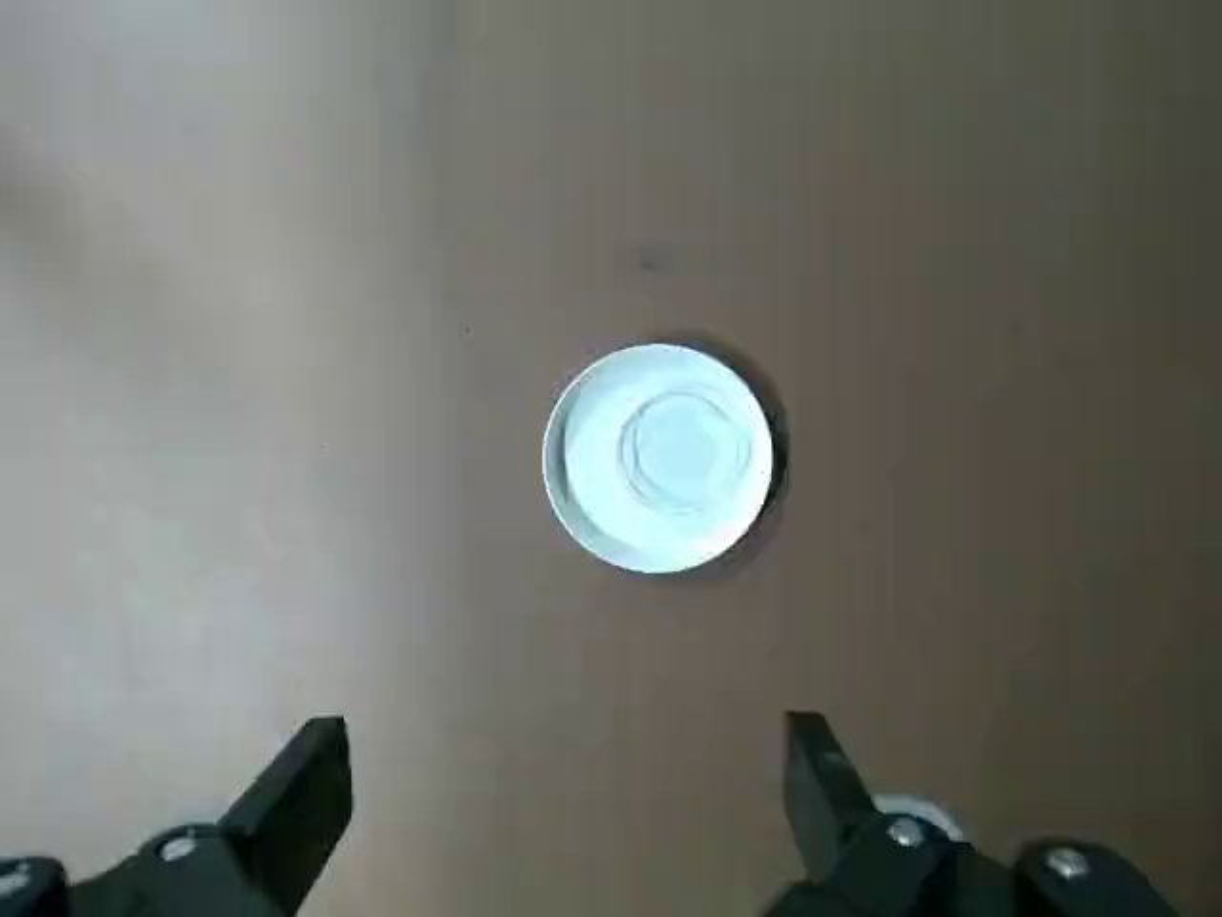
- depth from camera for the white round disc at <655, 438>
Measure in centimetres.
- about 60.7 cm
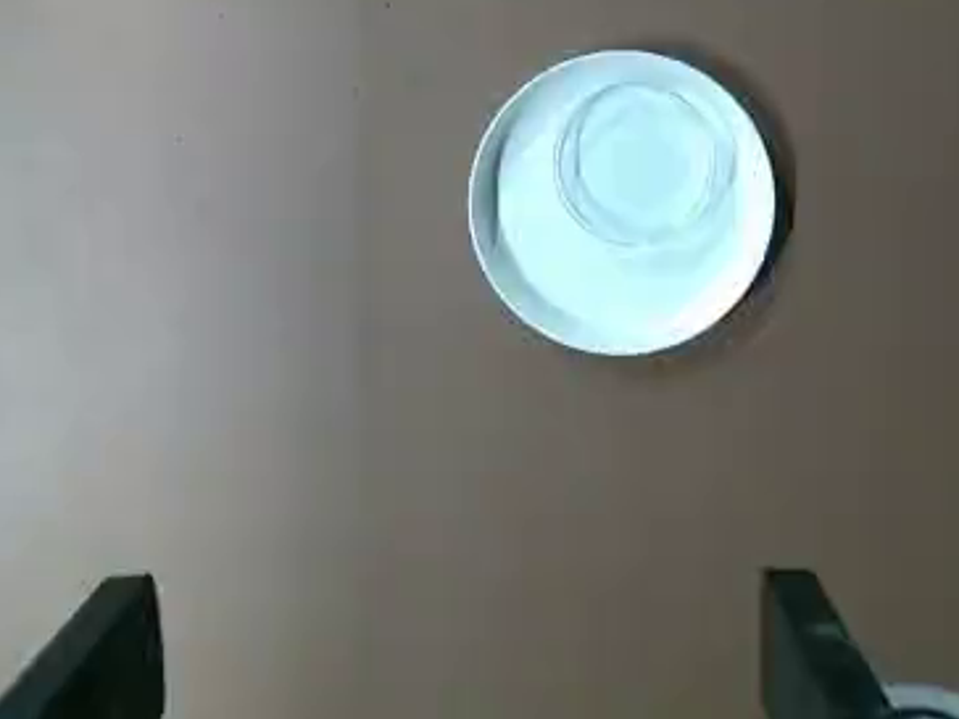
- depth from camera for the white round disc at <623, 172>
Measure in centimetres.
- about 62.8 cm
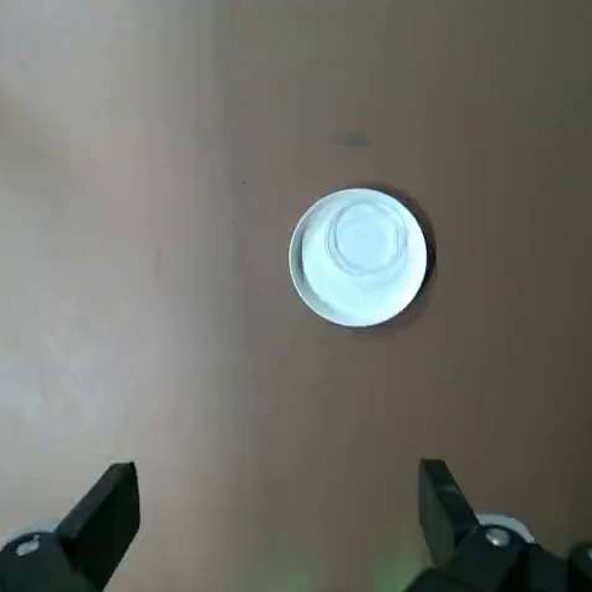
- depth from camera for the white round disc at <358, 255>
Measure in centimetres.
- about 65.7 cm
